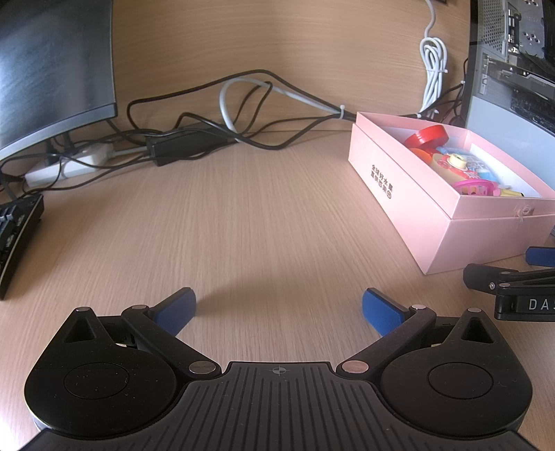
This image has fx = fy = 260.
How far from the camera would you say point column 475, row 240 is? Roughly is fine. Reply in plain English. I'd say 15cm.
Report the depth value at point column 88, row 99. Roughly is fine. Reply in plain English. Looks like 20cm.
Let me know the depth of point column 170, row 359. Roughly is fine. Reply in plain English. The camera is 6cm from point column 170, row 359.
What distance is point column 267, row 251 from the camera at? Roughly is fine. Reply in plain English. About 19cm from the camera.
What is the distance between the camera and point column 247, row 348? Roughly is fine. Reply in plain English. About 13cm.
